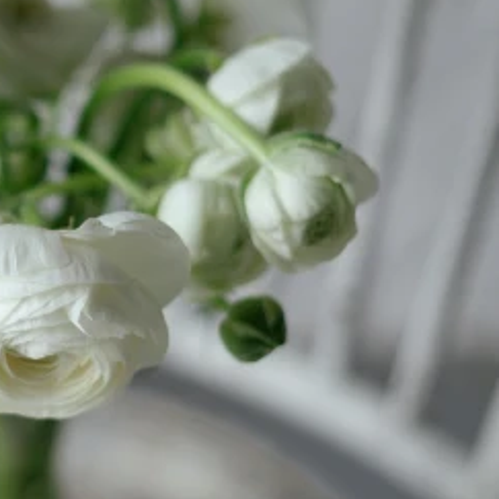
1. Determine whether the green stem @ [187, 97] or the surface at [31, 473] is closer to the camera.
The green stem @ [187, 97], it seems.
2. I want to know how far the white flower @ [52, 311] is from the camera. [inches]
I'd say 28.0 in.
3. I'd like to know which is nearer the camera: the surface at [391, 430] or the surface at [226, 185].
The closer one is the surface at [226, 185].
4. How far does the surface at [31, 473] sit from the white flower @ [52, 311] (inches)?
I get 10.4 in.
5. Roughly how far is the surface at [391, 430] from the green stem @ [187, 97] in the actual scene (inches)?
approx 16.6 in
